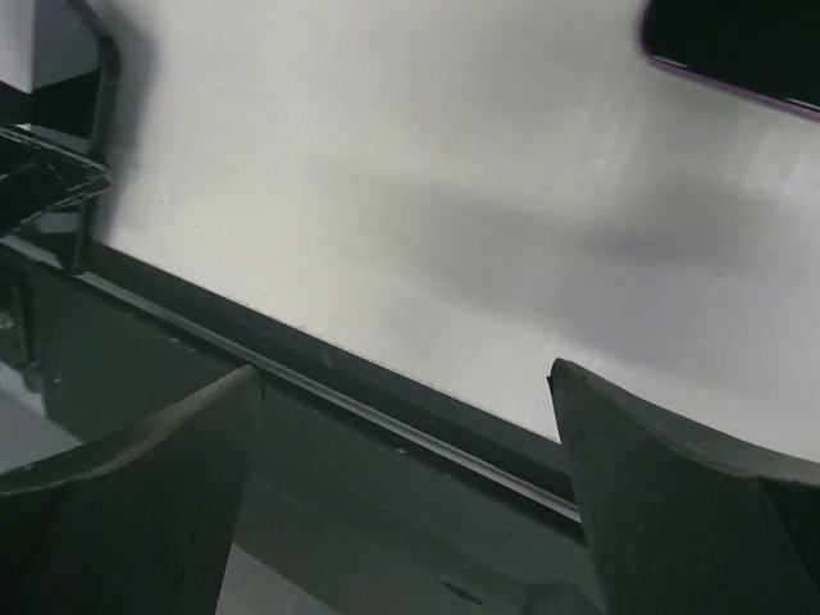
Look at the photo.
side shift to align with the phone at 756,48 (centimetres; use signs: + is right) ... 9
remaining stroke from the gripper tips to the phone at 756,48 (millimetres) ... 58
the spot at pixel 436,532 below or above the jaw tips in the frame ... below
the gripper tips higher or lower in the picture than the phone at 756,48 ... lower
